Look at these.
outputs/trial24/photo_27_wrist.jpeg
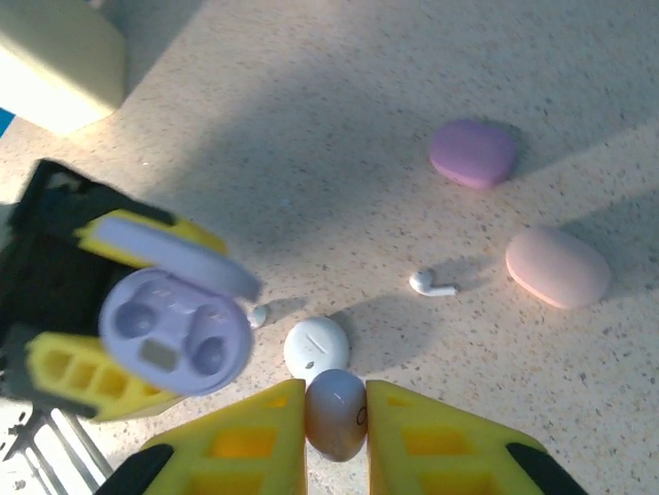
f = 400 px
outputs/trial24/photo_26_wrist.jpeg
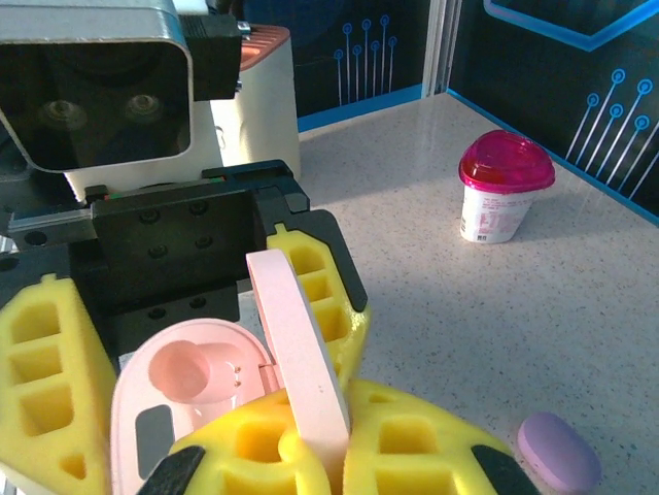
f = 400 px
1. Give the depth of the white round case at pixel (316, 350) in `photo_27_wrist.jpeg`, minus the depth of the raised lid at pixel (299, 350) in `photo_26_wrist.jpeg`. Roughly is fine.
0.22m.
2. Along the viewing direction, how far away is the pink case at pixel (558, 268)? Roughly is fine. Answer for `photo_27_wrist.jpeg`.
Approx. 0.24m.
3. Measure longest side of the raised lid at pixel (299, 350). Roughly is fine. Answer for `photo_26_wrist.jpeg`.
Approx. 0.05m.
